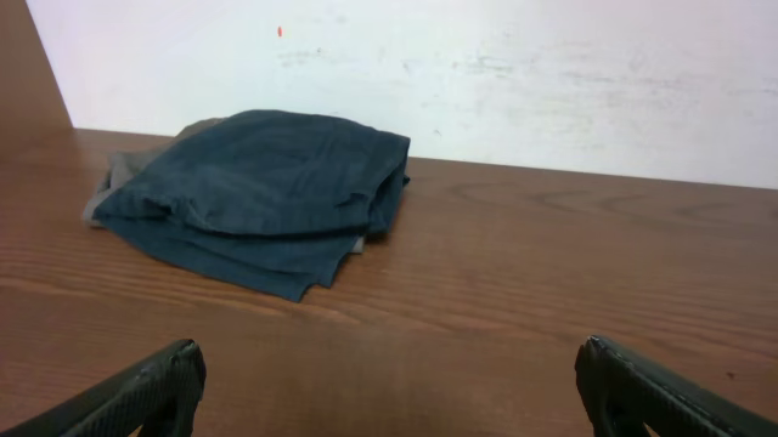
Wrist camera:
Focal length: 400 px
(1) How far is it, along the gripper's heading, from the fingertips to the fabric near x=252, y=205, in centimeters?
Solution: The fabric near x=252, y=205: 27.9 cm.
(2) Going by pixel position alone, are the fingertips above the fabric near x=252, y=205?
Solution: No.
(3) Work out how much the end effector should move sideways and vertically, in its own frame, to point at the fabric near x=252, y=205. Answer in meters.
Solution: It's 0.135 m left and 0.085 m down.
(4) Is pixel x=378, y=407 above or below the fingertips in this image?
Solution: Pixel x=378, y=407 appears below the fingertips in the image.
